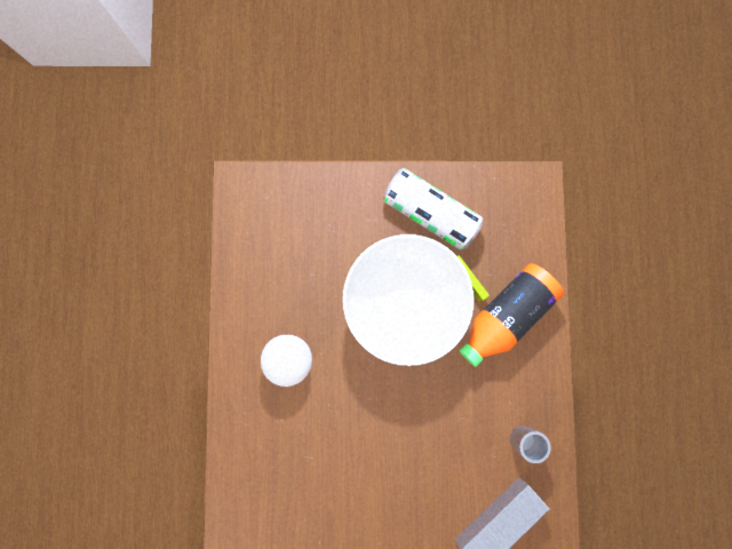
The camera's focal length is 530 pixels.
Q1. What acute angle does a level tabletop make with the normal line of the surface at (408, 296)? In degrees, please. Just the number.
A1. 90

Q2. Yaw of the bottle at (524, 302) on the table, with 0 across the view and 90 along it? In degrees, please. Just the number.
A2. 44

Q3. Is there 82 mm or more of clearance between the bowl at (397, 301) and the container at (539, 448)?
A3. yes

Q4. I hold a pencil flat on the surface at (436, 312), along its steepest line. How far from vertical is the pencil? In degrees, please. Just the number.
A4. 41

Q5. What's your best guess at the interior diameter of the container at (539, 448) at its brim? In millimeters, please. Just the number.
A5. 32

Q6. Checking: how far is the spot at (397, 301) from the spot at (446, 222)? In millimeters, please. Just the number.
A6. 128

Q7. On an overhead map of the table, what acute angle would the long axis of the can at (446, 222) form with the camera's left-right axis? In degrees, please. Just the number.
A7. 33

